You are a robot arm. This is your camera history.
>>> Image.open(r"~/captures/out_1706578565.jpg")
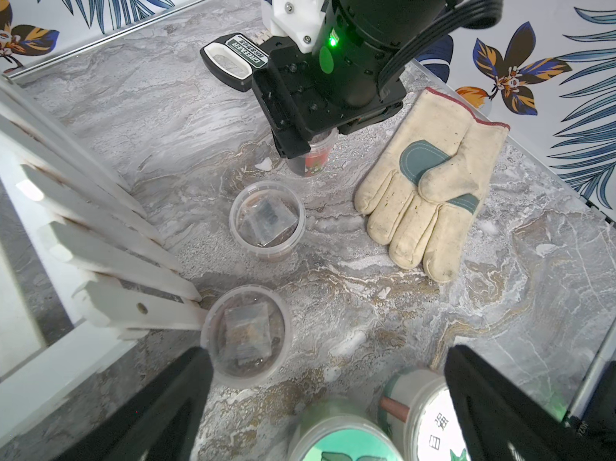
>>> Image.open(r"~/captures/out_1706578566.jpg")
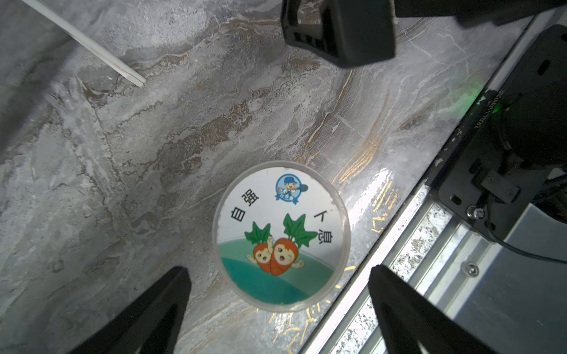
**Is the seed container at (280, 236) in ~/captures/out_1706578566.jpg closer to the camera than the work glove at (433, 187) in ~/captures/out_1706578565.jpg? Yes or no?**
yes

